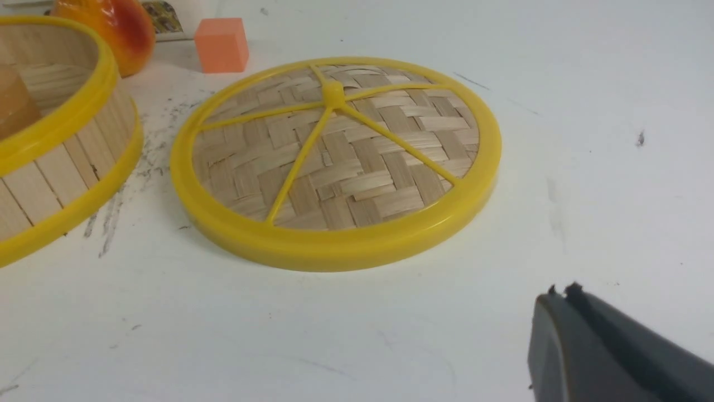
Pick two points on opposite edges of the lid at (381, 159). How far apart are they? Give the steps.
Real size ≈ 21.2 cm
Edge pixels: (174, 179), (500, 149)
Size in pixels = sqrt((500 - 174)^2 + (179 - 149)^2) = 327 px
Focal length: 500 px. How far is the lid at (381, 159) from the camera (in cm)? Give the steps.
Depth = focal length * real size / size in pixels = 500 * 21.2 / 327 = 32.4 cm
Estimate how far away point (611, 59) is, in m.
0.44
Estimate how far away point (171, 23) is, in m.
0.49
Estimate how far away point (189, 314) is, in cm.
27.0
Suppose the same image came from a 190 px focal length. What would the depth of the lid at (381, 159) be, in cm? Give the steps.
Depth = focal length * real size / size in pixels = 190 * 21.2 / 327 = 12.3 cm
